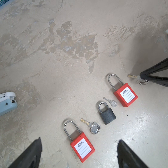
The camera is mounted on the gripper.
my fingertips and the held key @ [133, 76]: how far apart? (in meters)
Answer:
0.260 m.
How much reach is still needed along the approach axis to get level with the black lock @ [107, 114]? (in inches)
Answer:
5.4 in.
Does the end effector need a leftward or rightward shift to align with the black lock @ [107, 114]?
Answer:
Right.
